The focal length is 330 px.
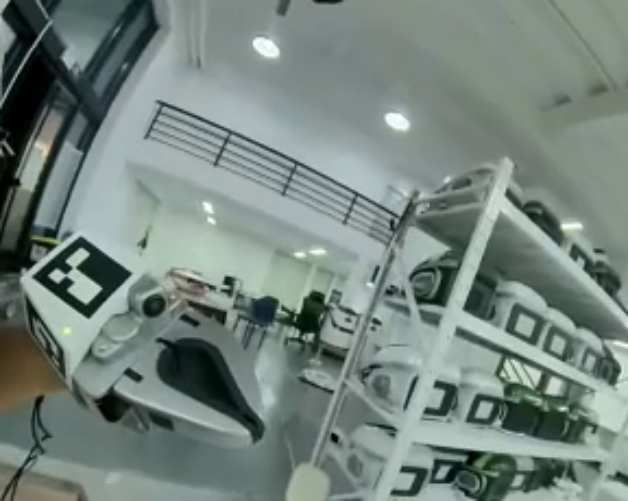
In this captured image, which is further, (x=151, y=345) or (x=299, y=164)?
(x=299, y=164)

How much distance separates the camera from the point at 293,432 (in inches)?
91.30

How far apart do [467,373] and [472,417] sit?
19.5 cm

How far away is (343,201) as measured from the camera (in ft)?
24.859

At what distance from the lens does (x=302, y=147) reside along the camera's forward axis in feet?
24.315

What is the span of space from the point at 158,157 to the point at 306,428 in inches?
243.10

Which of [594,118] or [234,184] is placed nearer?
[594,118]

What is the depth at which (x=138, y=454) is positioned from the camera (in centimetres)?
147.2

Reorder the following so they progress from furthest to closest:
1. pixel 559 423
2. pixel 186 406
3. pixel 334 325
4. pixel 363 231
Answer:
pixel 363 231, pixel 334 325, pixel 559 423, pixel 186 406

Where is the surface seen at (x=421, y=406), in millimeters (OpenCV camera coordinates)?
(334, 492, 927)

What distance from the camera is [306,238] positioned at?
25.448 feet

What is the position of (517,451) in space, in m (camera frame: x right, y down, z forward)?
(0.861, 0.847, 1.046)

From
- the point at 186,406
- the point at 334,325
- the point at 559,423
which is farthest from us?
the point at 334,325

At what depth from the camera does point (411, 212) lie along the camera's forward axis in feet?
5.109

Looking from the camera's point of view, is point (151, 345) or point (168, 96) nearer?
point (151, 345)

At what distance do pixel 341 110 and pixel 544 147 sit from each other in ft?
17.398

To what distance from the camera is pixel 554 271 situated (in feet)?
4.134

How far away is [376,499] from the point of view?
87.5 cm

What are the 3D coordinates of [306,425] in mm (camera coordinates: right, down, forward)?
(-121, 1449, 2539)

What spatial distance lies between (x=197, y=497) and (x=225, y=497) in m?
0.140

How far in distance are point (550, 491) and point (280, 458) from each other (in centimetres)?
191.1

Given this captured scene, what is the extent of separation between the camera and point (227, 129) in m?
6.992

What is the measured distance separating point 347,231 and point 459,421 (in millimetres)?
6542
